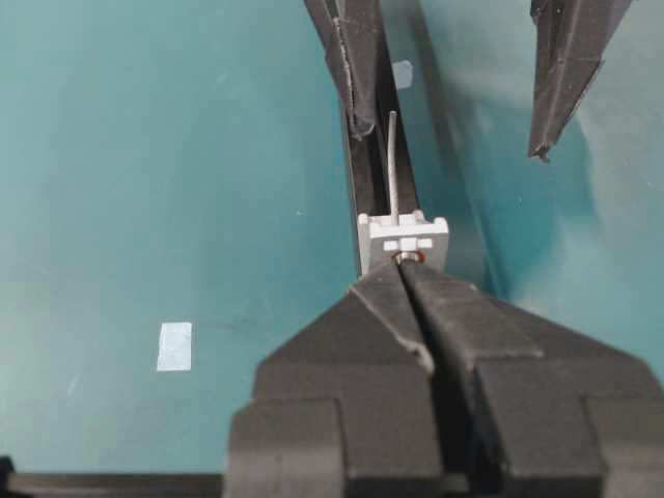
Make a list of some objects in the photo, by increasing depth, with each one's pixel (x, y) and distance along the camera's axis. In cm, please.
- black metal rail: [365, 158]; 21.6 cm
- white tape piece: [175, 338]; 22.1 cm
- white tape piece: [403, 71]; 30.3 cm

